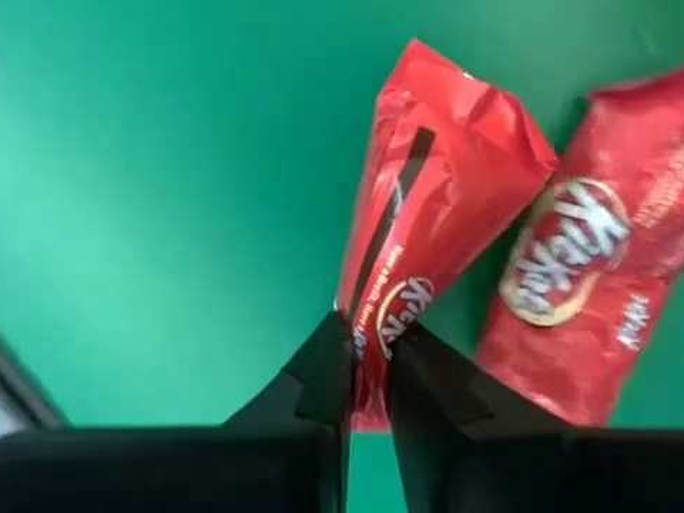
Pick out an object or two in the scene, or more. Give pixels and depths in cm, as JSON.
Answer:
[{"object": "red packet", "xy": [372, 321], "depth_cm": 8.5}]

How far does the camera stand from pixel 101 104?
0.119 meters

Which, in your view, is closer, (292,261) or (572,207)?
(572,207)

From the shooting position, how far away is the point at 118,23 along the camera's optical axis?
0.112 metres

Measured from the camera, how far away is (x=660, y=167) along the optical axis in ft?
0.283

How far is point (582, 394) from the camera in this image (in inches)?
4.04

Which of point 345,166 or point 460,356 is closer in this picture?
point 460,356

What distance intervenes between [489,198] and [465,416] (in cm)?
3.8

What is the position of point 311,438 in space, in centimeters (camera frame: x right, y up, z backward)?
(-0.2, -1.4, -3.6)

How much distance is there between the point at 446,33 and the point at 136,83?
0.078 meters

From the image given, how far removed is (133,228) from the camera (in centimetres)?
13.0

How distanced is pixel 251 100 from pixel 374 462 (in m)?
0.112

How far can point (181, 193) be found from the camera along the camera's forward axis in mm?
124

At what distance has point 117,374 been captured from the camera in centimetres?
14.9

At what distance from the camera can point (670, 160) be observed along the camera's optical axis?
8.6 cm

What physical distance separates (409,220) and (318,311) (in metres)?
0.056

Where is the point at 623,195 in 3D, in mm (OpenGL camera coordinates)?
(53, 11, -88)
